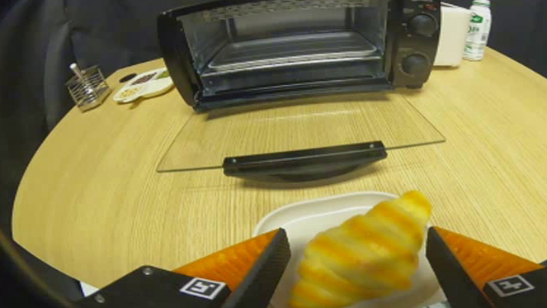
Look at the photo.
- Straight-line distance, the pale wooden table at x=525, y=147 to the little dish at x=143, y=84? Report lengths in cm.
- around 73.3 cm
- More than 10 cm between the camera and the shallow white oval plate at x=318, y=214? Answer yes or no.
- yes
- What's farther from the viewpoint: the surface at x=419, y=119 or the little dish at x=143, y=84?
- the little dish at x=143, y=84
